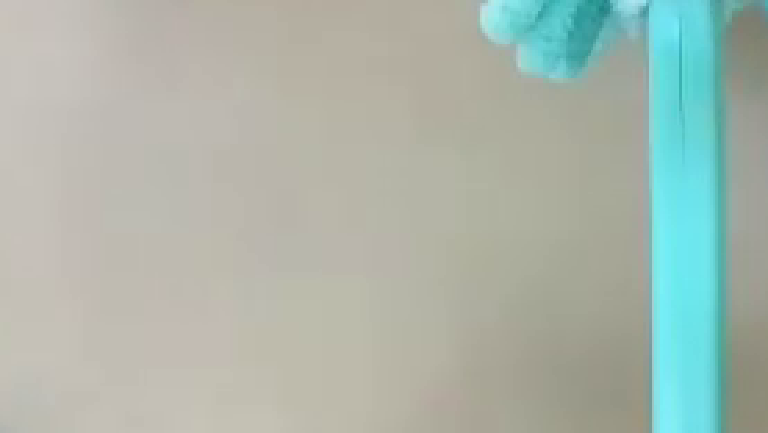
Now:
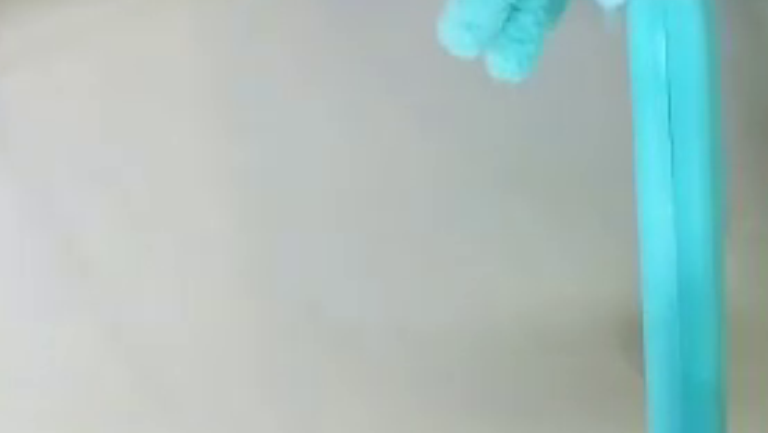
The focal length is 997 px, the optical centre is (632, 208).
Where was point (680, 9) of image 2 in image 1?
moved
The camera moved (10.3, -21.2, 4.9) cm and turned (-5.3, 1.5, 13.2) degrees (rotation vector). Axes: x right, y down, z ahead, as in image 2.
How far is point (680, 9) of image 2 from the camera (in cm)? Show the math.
Same point in image 1: it moved, so can't triangulate
Depth by eye ≈ 11.9 cm
